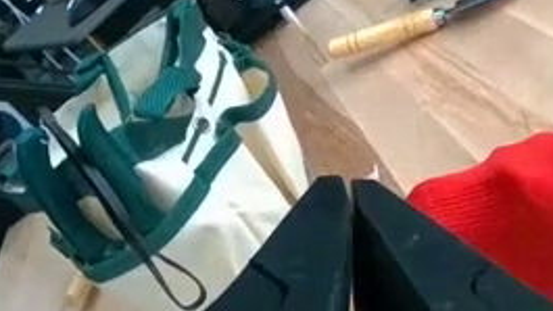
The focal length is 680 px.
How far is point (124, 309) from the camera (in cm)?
49.3
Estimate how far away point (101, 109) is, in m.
0.434
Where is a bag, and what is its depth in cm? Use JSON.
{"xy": [176, 130], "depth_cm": 32.9}
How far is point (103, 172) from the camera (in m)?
0.308
